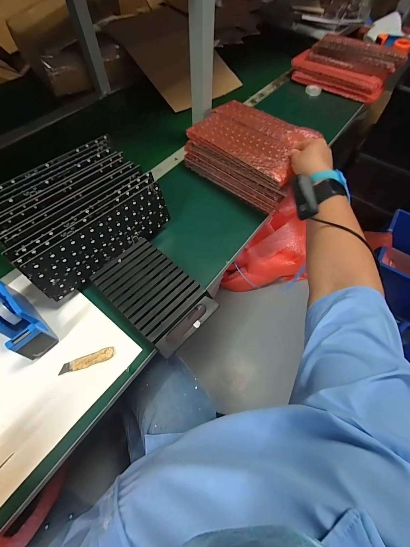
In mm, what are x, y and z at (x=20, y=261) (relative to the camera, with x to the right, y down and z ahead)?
(-291, -19, 396)

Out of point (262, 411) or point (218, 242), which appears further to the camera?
point (218, 242)

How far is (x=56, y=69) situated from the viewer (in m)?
0.803

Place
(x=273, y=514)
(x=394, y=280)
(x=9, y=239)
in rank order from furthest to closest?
(x=394, y=280), (x=9, y=239), (x=273, y=514)

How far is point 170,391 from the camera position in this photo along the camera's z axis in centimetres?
59.0

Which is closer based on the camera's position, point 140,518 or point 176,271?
point 140,518

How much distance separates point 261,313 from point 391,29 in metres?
1.495

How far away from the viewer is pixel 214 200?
0.615 meters

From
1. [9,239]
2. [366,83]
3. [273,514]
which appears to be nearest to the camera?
[273,514]

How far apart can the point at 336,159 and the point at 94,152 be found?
2.234 m

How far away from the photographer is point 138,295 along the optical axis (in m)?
0.467

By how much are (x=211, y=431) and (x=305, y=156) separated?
0.494 m

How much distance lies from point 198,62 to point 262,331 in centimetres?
105.6

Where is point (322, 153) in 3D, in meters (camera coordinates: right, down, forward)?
(0.225, -0.229, 0.479)

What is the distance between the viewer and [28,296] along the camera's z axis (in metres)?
0.494

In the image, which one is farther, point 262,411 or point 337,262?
point 337,262

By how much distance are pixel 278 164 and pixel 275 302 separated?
84.5cm

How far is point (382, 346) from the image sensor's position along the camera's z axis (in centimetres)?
26.8

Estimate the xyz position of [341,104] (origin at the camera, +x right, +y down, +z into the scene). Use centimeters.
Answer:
(51.2, -63.1, 93.7)

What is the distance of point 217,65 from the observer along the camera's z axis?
945 mm

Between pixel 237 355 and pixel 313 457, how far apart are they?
1006mm

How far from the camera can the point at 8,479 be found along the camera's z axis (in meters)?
0.347

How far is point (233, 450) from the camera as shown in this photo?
0.248 metres
